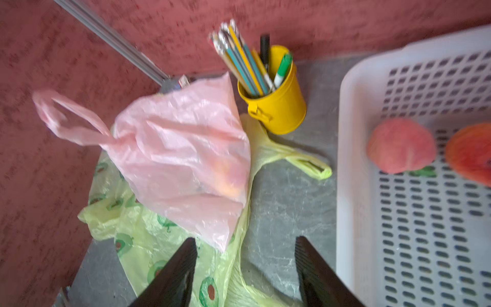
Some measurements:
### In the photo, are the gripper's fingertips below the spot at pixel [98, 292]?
no

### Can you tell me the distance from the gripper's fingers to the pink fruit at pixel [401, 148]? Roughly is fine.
around 8in

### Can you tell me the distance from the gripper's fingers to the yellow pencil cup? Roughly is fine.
around 9in

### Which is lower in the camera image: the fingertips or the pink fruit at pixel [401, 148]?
the fingertips

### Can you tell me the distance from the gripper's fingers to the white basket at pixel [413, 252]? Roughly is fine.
around 10in

